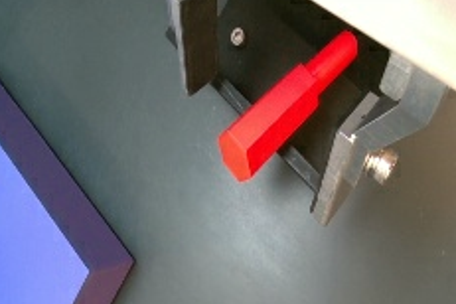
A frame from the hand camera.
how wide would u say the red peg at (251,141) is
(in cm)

2.1 cm

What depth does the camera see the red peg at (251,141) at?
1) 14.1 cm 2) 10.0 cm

1)

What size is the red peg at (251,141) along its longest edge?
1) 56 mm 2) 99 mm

2)

